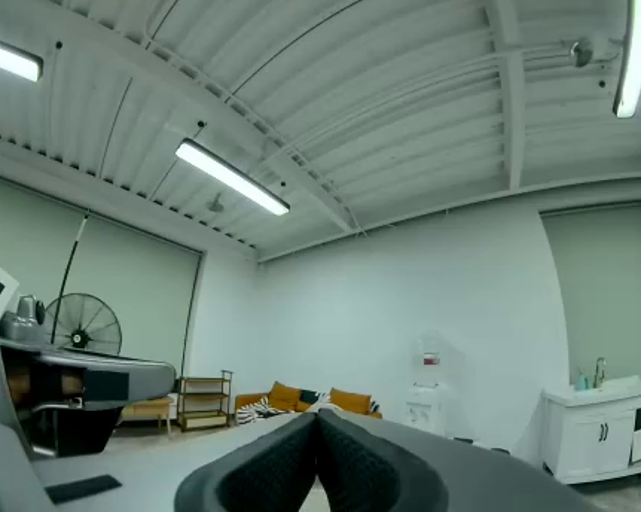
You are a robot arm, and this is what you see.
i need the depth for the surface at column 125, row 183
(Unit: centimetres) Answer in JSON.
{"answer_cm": 225.7}

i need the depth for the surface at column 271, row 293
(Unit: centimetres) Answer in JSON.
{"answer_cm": 355.8}

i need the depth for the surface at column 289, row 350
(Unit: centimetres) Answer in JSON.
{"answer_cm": 291.4}

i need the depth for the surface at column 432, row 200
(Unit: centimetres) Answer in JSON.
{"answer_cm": 234.0}

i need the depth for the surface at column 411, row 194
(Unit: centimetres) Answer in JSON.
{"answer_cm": 246.7}

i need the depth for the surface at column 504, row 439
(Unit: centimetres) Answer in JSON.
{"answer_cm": 118.1}

